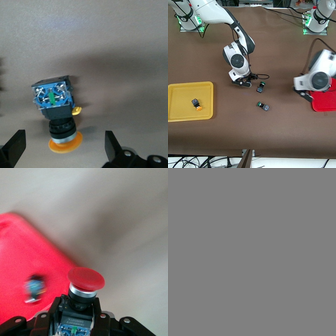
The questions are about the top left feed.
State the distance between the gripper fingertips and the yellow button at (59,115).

about 4.1 cm

